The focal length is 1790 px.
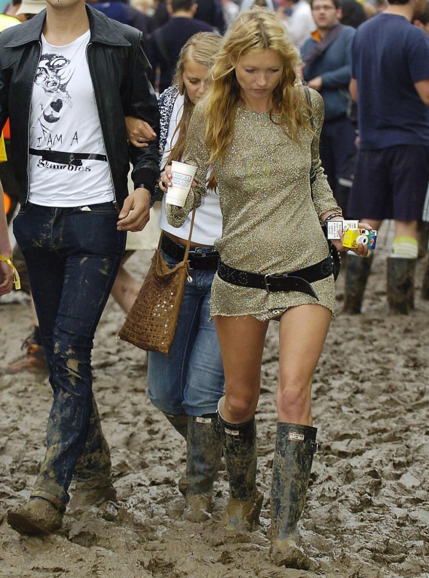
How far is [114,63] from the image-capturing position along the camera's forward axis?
7207 mm

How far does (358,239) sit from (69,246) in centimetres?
143

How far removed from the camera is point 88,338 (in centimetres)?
725

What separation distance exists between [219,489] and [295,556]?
2.00m

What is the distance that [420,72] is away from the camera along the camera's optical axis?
1302 centimetres

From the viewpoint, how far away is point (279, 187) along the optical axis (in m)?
6.41

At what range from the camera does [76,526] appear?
7.25 meters

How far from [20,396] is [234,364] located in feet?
14.5

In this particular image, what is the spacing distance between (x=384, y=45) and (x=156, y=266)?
19.9ft

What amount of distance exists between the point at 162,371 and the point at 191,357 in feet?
0.74

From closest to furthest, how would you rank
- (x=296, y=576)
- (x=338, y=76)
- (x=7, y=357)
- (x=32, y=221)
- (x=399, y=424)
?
(x=296, y=576) → (x=32, y=221) → (x=399, y=424) → (x=7, y=357) → (x=338, y=76)

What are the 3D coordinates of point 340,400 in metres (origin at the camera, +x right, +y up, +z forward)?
(0.75, -0.67, 10.70)

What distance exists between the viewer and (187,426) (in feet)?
26.3

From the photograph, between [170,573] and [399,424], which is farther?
[399,424]

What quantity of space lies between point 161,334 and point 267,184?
1300mm

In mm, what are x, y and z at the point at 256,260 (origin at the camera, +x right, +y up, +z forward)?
(151, 102, 6461)

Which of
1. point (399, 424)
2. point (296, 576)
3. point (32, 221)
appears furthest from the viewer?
point (399, 424)

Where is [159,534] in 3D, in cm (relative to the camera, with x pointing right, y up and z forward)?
(-22, -100, 728)

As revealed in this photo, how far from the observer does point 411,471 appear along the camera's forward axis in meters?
8.49

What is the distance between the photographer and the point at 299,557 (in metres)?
6.30

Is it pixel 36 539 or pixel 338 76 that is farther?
pixel 338 76

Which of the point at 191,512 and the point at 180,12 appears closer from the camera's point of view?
the point at 191,512

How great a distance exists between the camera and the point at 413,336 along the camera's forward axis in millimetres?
13219
